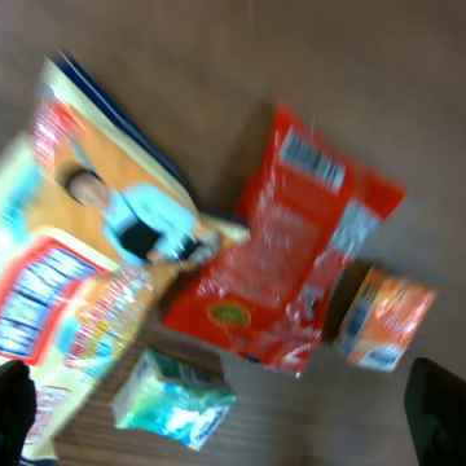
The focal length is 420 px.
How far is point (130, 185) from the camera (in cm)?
21.2
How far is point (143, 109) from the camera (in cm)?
24.5
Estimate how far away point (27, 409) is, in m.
0.094
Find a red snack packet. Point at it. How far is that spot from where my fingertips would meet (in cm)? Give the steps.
Where the fingertips would meet: pixel (216, 383), depth ≈ 9.5 cm
Red snack packet: pixel (316, 201), depth ≈ 25.8 cm
Ahead = object depth - fingertip depth = 25.8 - 9.5 = 16.3 cm
Right of the fingertips ≈ 5.9 cm
Down from the fingertips ≈ -5.4 cm
Total distance = √(ahead² + right² + down²) = √(16.3² + 5.9² + (-5.4)²) = 18.2 cm
